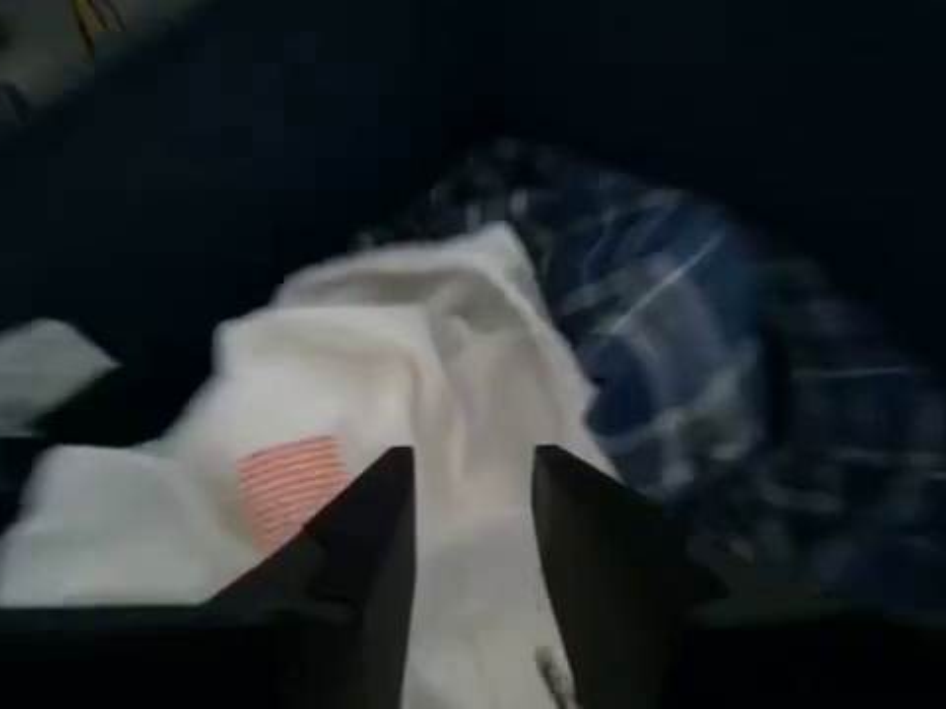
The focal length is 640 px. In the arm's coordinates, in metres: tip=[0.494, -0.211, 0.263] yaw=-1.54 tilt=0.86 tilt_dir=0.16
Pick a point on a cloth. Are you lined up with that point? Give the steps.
Cloth: at (403, 351)
Where the gripper would land if lowered vertically: (489, 528)
Error right in the picture: about -0.019 m
Error up in the picture: about 0.040 m
Picture right, in the arm's axes = (cos(yaw), sin(yaw)) = (cos(-1.54), sin(-1.54)) = (0.031, -1.000)
Picture up, in the arm's axes = (-sin(yaw), cos(yaw)) = (1.000, 0.031)
Move = error right * picture right + error up * picture up = -0.019 * (0.031, -1.000) + 0.040 * (1.000, 0.031) = (0.039, 0.020) m
Goal = tip + move = (0.494, -0.211) + (0.039, 0.020) = (0.533, -0.191) m
Distance to move = sqrt(0.039^2 + 0.020^2) = 0.044 m
Lined up (within 0.02 m)? 0.044 >= 0.02, so no
